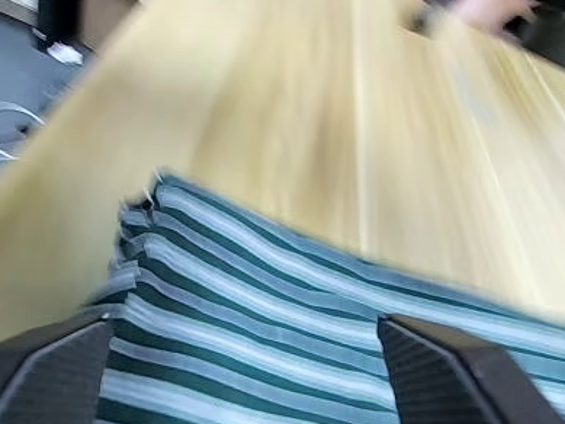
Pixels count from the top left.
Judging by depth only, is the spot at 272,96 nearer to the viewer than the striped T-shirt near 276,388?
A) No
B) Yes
A) No
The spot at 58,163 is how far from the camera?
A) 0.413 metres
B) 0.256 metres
B) 0.256 metres
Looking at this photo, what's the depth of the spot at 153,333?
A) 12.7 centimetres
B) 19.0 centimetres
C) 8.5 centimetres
B) 19.0 centimetres
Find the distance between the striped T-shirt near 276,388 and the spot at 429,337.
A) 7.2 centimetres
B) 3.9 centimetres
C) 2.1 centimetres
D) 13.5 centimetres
D) 13.5 centimetres
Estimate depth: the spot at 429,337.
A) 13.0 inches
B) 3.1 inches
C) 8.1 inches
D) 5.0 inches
B) 3.1 inches
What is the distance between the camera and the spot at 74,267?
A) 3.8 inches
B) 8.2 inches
B) 8.2 inches
